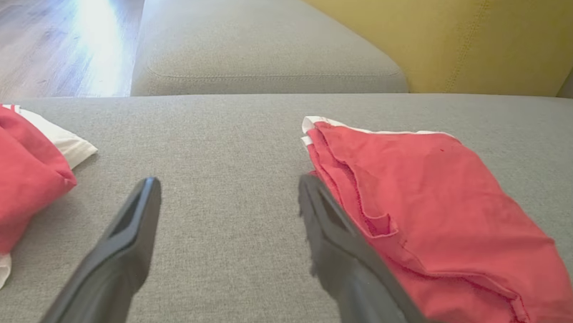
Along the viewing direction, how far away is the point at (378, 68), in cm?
74.9 centimeters.
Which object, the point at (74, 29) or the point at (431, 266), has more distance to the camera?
The point at (74, 29).
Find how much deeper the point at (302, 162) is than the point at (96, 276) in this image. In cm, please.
27.9 centimeters.
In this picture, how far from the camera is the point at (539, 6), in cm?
67.6 centimeters.
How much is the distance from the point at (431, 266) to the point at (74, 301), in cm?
20.6 centimeters.
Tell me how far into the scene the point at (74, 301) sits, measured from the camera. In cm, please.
5.8 centimeters.
